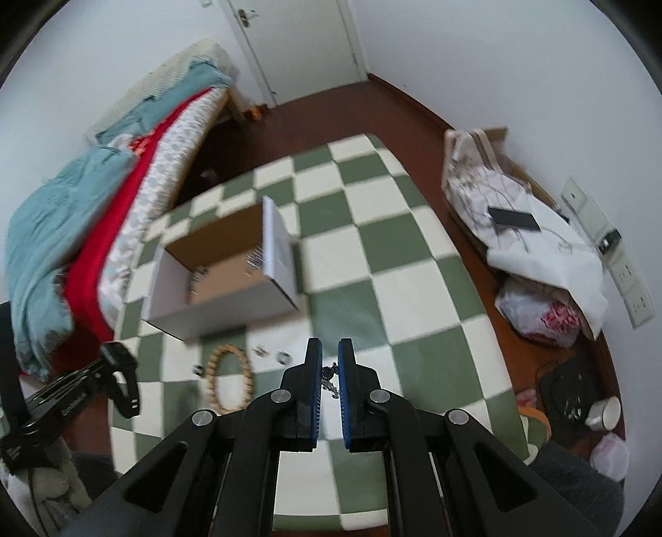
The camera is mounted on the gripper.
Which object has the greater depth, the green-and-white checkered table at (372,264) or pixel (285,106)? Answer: Pixel (285,106).
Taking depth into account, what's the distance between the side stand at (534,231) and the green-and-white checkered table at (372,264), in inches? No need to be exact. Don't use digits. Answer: Twenty-one inches.
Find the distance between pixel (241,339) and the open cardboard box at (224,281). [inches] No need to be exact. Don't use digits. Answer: Four inches.
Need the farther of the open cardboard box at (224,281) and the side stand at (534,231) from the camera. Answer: The side stand.
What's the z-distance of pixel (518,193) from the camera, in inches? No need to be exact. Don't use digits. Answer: Twenty-two inches.
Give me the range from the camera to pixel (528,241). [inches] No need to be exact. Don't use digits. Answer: Eighteen inches.
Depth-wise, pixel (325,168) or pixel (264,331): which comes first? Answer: Pixel (264,331).
